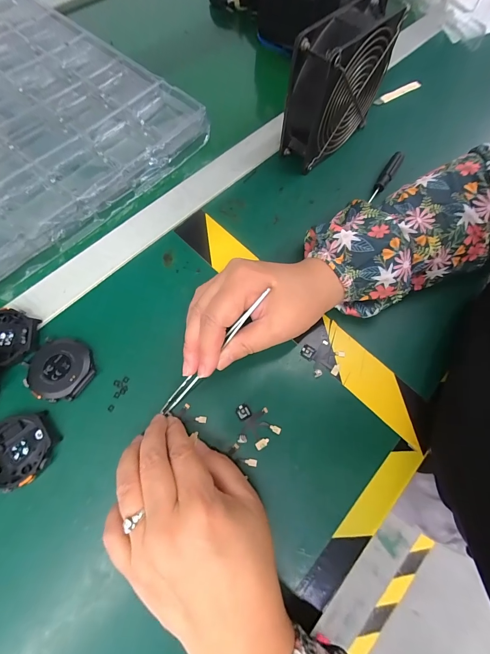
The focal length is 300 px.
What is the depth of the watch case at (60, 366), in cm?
24.5
